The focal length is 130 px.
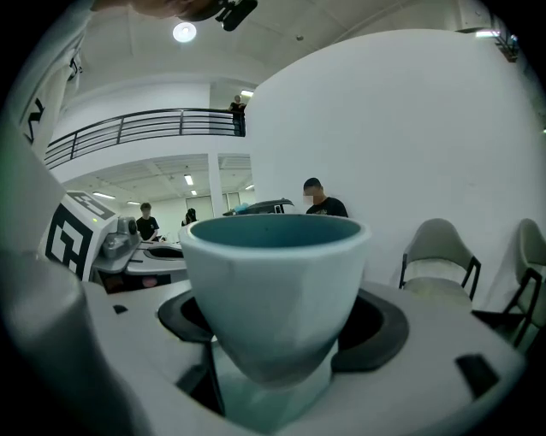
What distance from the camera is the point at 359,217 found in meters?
1.037

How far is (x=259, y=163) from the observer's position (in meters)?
2.511

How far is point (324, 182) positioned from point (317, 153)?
34.3cm

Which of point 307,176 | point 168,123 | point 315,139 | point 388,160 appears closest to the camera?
point 388,160

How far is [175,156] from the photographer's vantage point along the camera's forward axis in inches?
87.10

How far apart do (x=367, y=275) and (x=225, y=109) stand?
175.88 inches

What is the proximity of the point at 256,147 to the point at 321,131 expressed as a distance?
1722 millimetres

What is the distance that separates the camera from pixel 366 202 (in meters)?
0.957

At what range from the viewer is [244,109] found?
9.415 feet

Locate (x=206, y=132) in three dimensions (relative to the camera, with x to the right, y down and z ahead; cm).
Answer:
(-163.6, -207.5, 262.7)

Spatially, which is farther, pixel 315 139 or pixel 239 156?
pixel 239 156

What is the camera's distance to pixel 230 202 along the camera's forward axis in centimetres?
547.2

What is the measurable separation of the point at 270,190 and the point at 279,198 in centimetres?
31.2

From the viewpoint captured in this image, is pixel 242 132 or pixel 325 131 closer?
pixel 325 131

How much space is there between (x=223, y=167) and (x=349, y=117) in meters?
3.537

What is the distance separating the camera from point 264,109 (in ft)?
6.577

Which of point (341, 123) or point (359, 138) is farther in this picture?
point (341, 123)

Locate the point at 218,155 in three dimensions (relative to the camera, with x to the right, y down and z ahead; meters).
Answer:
(-1.241, -1.423, 2.645)

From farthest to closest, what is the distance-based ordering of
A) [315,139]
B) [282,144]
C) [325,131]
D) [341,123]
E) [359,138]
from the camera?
[282,144]
[315,139]
[325,131]
[341,123]
[359,138]

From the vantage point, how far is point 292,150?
5.331ft

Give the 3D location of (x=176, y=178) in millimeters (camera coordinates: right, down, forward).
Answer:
(-3039, -1235, 3448)

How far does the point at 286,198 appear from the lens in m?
1.936

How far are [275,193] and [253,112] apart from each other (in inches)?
78.89
